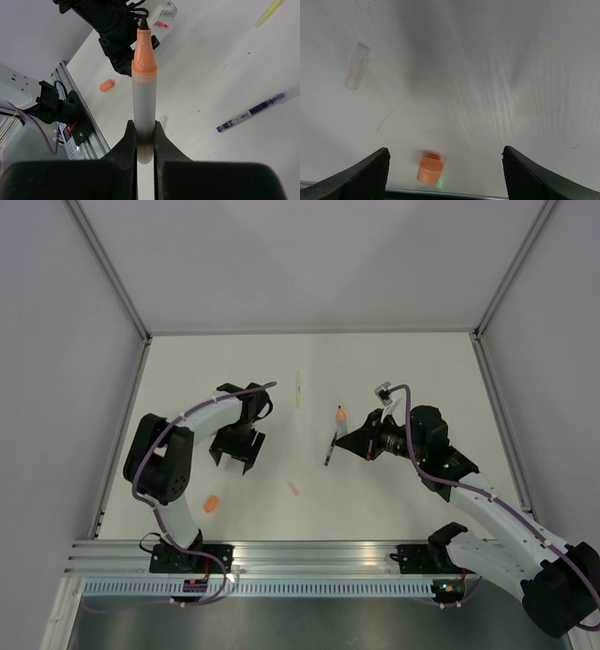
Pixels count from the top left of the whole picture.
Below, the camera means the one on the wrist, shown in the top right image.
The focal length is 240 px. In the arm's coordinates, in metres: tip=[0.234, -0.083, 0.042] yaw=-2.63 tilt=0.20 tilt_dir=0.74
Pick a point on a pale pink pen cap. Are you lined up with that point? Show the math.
Pale pink pen cap: pixel (357, 74)
Going straight down, the gripper lands at: (454, 106)
Error right in the picture ≈ -0.065 m
Error up in the picture ≈ 0.021 m
Picture right, in the arm's axes = (cos(yaw), sin(yaw)) = (cos(-2.63), sin(-2.63)) = (-0.872, -0.490)
Picture up, in the arm's axes = (-sin(yaw), cos(yaw)) = (0.490, -0.872)
Move = error right × picture right + error up × picture up = -0.065 × (-0.872, -0.490) + 0.021 × (0.490, -0.872) = (0.067, 0.014) m
New position = tip + move = (0.234, -0.083) + (0.067, 0.014) = (0.301, -0.069) m
Distance to move = √(0.067² + 0.014²) = 0.068 m
Lined up (within 0.02 m)? 0.068 ≥ 0.02, so no
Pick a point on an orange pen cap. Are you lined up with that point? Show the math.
Orange pen cap: pixel (429, 168)
Going straight down, the gripper lands at: (454, 106)
Error right in the picture ≈ -0.020 m
Error up in the picture ≈ -0.081 m
Picture right, in the arm's axes = (cos(yaw), sin(yaw)) = (cos(-2.63), sin(-2.63)) = (-0.872, -0.490)
Picture up, in the arm's axes = (-sin(yaw), cos(yaw)) = (0.490, -0.872)
Move = error right × picture right + error up × picture up = -0.020 × (-0.872, -0.490) + (-0.081) × (0.490, -0.872) = (-0.022, 0.080) m
New position = tip + move = (0.234, -0.083) + (-0.022, 0.080) = (0.212, -0.003) m
Distance to move = √((-0.022)² + 0.080²) = 0.083 m
Lined up (within 0.02 m)? 0.083 ≥ 0.02, so no
